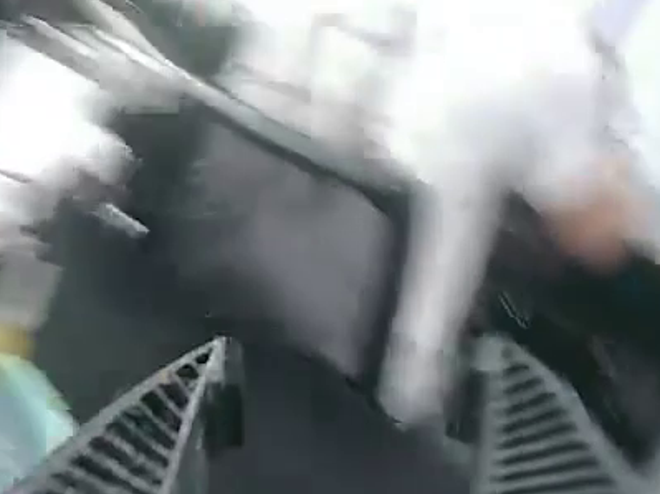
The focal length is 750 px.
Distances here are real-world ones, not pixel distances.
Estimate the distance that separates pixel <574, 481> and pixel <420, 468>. 459 mm
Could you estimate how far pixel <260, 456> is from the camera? 486 mm
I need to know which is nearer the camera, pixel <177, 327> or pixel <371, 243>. pixel <177, 327>
